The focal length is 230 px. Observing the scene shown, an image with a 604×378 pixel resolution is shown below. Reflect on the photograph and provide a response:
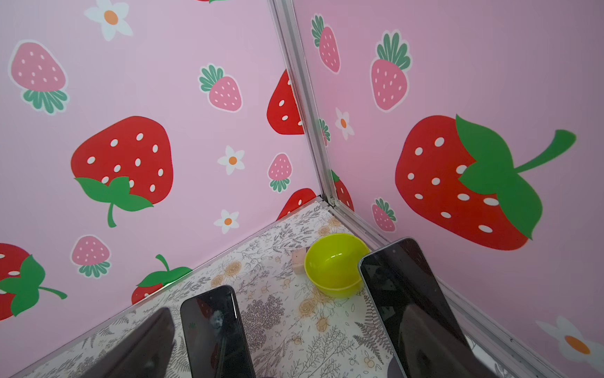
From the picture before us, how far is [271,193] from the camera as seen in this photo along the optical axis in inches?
24.20

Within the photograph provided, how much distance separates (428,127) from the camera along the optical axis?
301mm

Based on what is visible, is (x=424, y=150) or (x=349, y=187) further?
(x=349, y=187)

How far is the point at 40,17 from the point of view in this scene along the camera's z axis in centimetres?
32.9

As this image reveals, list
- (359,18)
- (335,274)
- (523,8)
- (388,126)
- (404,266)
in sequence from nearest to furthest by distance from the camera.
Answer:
(523,8) < (404,266) < (359,18) < (388,126) < (335,274)

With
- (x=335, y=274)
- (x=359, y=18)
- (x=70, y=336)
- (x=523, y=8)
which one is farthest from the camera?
(x=70, y=336)

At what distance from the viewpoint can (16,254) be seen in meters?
0.41

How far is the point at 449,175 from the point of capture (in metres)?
0.31

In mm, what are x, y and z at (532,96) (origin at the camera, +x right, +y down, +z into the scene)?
(186, -70, 201)

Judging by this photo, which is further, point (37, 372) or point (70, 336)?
point (70, 336)

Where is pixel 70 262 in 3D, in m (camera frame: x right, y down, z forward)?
(-0.481, 0.142, 0.459)

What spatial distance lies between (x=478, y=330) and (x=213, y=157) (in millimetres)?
546

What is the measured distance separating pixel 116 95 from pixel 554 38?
22.20 inches

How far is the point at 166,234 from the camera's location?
528mm

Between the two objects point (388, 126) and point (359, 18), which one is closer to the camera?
point (359, 18)

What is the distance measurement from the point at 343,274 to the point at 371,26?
14.30 inches

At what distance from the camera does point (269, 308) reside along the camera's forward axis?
1.401 ft

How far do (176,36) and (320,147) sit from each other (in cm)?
36.9

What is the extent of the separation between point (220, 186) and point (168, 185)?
0.11 meters

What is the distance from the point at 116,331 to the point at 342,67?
666mm

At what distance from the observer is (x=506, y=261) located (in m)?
0.30

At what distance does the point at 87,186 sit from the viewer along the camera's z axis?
1.408 ft

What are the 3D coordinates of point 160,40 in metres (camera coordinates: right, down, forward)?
(-0.254, -0.249, 0.404)
